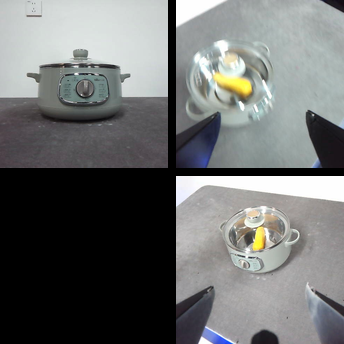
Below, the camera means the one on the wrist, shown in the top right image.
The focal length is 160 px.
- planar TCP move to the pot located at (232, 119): left: 3.3 inches, down: 6.7 inches
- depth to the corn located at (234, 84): 19.2 inches
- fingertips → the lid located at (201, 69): 14.8 inches
